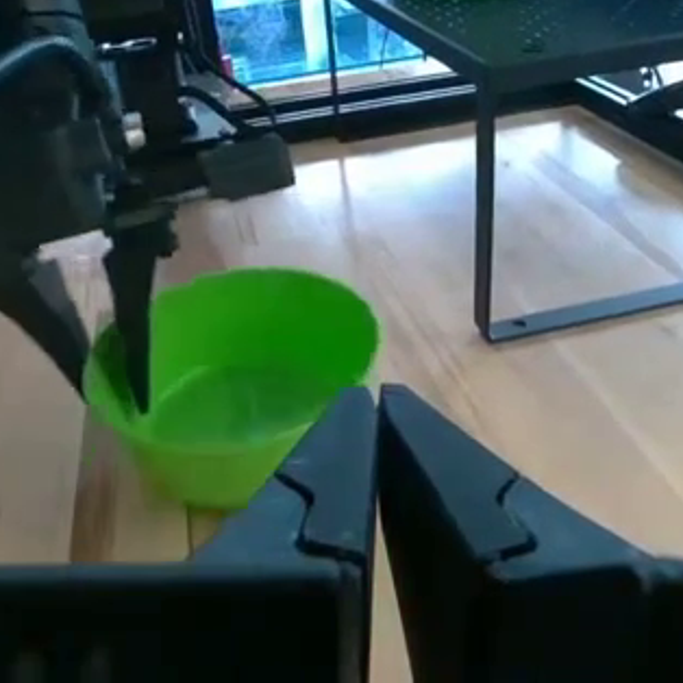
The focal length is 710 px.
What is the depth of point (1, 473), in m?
0.304
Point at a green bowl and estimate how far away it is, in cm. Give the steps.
Pixel: (264, 333)
Opposite edges: (135, 457), (313, 275)
Span in the image = √((313 − 135)² + (457 − 275)²) = 255 px
Actual span ≈ 10.8 cm
Depth = focal length × actual span ÷ span in the image = 710 × 10.8 ÷ 255 = 30.1 cm
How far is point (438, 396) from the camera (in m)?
0.318
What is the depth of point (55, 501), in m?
0.287
